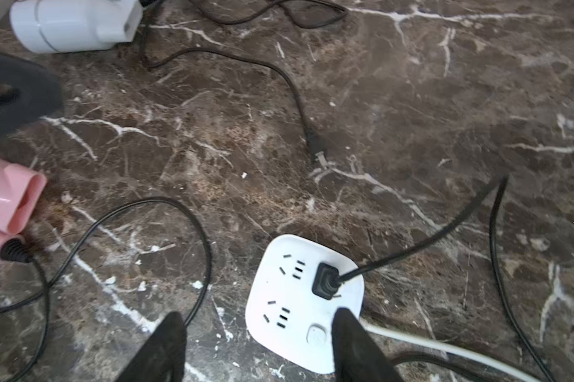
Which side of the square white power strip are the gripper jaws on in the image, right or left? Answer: left
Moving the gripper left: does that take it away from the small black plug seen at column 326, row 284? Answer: yes
